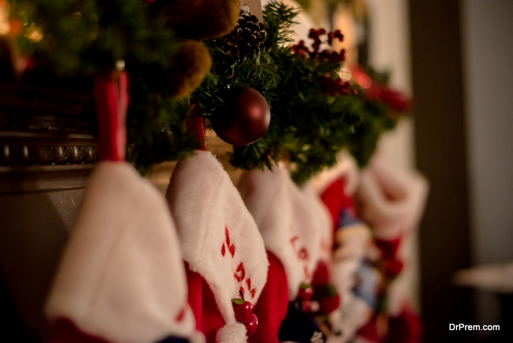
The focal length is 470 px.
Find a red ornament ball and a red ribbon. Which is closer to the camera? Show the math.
Red ornament ball: at (242, 117), depth ≈ 54.0 cm
Red ribbon: at (111, 114), depth ≈ 43.1 cm
Comparison: 43.1 < 54.0
Closer: red ribbon
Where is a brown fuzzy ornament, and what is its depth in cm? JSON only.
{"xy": [190, 68], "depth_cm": 46.4}
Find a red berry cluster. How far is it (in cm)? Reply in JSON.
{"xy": [317, 45], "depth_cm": 68.4}
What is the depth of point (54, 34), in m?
0.38
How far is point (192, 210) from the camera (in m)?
0.53
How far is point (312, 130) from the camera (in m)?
0.68
